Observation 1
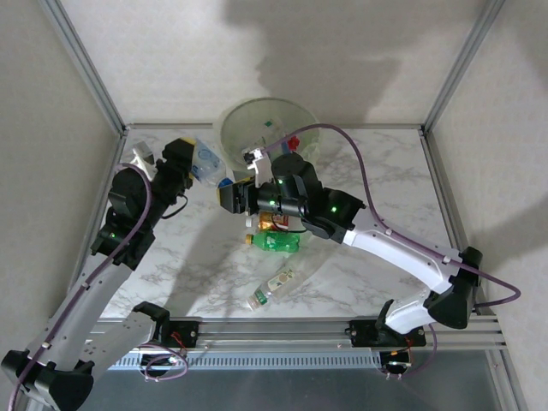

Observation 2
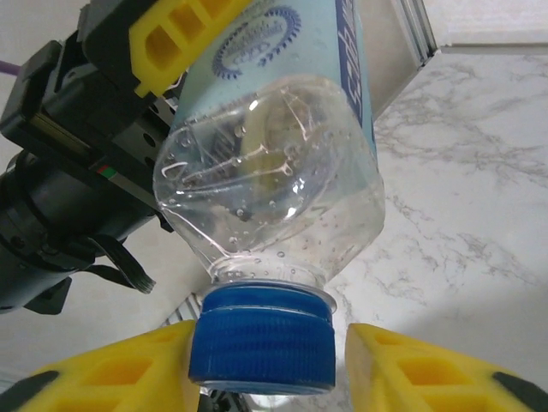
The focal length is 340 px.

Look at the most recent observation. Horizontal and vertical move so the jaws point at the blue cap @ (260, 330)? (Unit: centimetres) left: 0.3 centimetres, up: 2.0 centimetres
